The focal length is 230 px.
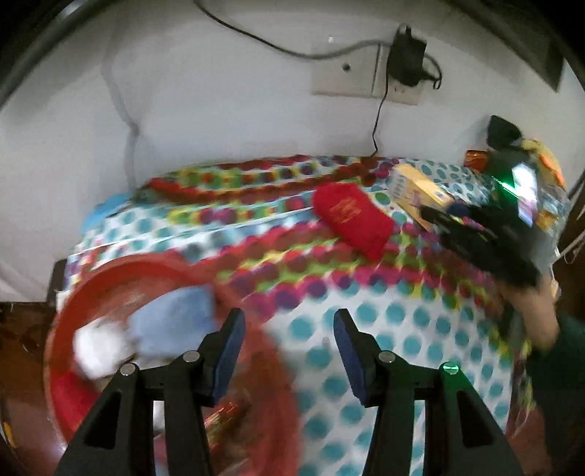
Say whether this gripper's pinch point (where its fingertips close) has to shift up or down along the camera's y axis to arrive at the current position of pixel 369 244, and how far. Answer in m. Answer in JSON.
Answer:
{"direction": "up", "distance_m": 0.044}

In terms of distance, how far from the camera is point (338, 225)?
240 mm

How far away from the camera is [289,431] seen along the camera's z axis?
13.3cm

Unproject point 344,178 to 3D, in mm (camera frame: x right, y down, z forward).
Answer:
(84, -111, 318)

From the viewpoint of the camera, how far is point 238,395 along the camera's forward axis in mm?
177

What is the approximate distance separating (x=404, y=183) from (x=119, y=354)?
389 mm

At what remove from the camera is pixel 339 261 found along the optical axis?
0.249 m

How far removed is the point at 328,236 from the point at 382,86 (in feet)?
0.750

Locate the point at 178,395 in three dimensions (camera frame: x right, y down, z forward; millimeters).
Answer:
(-35, 45, 54)

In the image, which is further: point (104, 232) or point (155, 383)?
point (104, 232)

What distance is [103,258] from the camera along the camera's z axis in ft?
0.737

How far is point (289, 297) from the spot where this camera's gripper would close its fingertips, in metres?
0.099

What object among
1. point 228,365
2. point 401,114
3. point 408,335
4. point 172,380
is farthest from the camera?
point 401,114

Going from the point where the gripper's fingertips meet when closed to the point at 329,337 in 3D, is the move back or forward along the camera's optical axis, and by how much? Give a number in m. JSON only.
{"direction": "forward", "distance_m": 0.077}

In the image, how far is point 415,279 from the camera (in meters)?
0.236

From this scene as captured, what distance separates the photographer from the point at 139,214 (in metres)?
0.260

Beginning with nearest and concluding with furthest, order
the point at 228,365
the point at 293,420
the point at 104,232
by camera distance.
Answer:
1. the point at 228,365
2. the point at 293,420
3. the point at 104,232

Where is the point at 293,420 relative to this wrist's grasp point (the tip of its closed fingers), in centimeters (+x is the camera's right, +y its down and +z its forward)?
(0.4, 9.3, 0.7)

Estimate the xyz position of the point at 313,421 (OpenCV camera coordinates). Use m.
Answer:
(0.023, 0.156, 0.164)

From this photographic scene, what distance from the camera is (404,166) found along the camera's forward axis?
26.6 cm

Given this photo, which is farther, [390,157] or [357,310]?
[390,157]

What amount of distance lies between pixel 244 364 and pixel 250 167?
26.8cm

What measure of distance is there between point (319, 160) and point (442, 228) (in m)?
0.212

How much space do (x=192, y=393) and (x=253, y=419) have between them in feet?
0.501

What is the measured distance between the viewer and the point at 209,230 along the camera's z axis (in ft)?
0.858

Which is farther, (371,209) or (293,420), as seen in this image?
(371,209)

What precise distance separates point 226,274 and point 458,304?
284 mm
